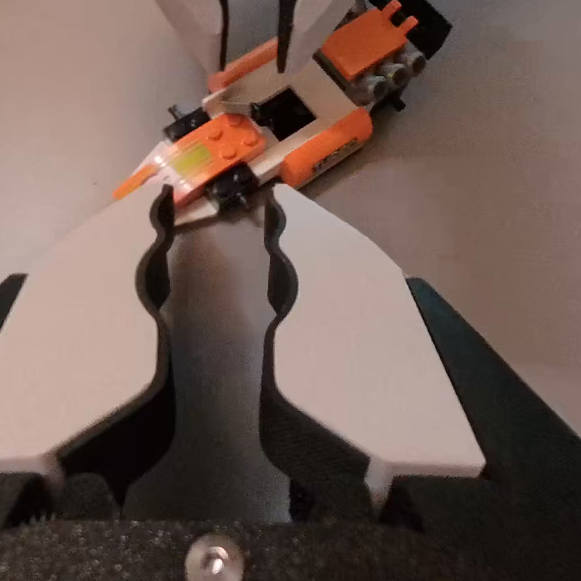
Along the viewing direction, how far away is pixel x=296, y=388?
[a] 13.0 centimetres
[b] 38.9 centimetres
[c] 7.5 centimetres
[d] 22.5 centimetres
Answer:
c
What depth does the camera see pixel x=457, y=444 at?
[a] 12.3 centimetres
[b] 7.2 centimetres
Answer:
b
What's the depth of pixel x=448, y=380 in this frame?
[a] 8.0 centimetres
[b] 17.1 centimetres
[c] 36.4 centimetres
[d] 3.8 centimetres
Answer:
a
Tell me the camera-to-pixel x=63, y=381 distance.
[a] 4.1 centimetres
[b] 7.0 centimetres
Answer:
b
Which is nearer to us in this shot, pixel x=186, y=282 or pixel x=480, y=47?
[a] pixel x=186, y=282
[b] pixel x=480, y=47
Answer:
a
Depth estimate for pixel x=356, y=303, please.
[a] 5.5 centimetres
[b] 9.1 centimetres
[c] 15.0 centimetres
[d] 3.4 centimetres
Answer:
b
